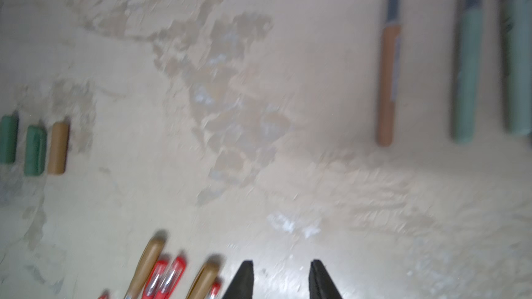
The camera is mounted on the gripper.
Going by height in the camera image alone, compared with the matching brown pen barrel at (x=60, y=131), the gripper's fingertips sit lower.
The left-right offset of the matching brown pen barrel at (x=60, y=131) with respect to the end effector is 25.0 cm left.
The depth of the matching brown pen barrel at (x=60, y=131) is 23.8 cm.
